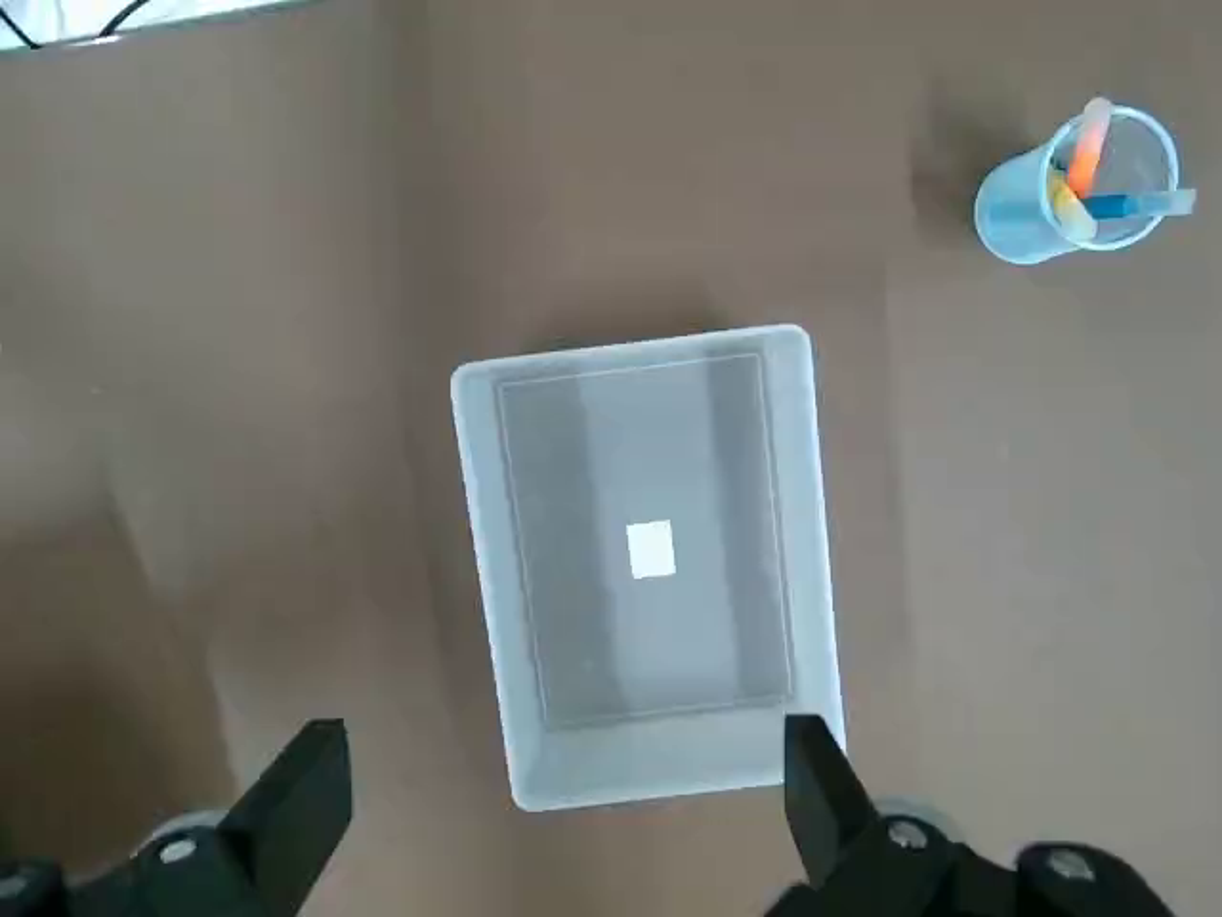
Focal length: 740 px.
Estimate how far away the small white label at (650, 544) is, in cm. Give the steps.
Real span ≈ 4.6 cm
Edges: (648, 521), (653, 576)
Span in pixels = √((653 - 648)² + (576 - 521)²) = 55 px
Distance from the camera = focal length · real span / span in pixels = 740 · 4.6 / 55 = 61.9 cm
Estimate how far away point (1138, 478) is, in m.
0.590
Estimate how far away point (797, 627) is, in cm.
59.3
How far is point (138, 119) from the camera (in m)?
0.566
